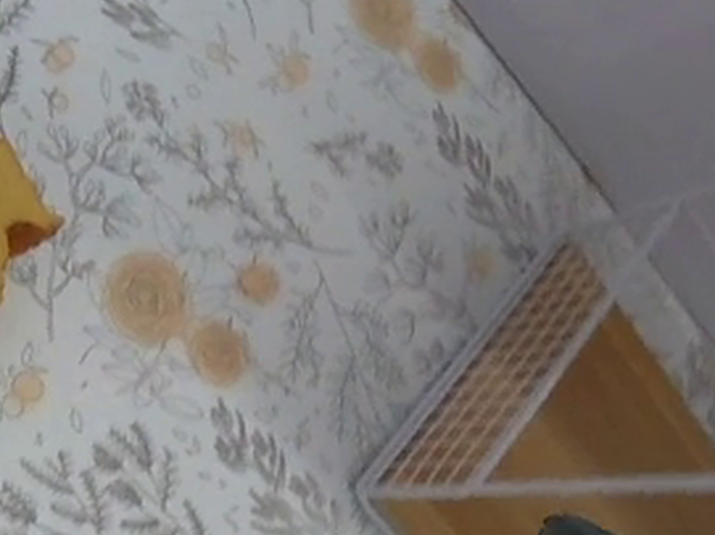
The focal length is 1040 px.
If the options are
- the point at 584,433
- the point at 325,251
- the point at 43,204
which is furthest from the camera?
the point at 584,433

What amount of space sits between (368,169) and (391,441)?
13.3 centimetres

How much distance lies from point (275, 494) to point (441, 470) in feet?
0.24

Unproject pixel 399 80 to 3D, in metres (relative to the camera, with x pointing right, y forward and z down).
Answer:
(0.020, 0.542, -0.092)

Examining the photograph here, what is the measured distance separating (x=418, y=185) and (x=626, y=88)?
0.408 ft

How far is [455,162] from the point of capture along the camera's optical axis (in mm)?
552

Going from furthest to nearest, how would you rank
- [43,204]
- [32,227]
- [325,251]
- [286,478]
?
[325,251] → [286,478] → [43,204] → [32,227]

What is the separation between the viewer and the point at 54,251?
41.9 cm

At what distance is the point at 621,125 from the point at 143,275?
28.3 cm

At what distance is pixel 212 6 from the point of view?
0.49 meters

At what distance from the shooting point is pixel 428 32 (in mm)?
559

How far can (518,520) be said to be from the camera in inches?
20.27

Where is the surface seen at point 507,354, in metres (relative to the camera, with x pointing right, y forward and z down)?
(0.071, 0.506, 0.043)

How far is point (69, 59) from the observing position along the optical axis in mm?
441

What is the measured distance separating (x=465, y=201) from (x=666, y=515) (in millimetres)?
206

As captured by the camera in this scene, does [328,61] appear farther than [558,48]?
No

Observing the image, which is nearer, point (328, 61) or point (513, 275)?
point (328, 61)

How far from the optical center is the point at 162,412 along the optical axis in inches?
17.01

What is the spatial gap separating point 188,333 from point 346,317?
8.4cm

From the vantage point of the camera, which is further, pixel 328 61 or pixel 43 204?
pixel 328 61

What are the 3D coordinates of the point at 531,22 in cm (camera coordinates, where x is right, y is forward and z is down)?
(8.9, 57.2, -12.5)

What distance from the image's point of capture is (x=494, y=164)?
0.57 meters

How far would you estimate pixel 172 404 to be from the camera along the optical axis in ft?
1.43
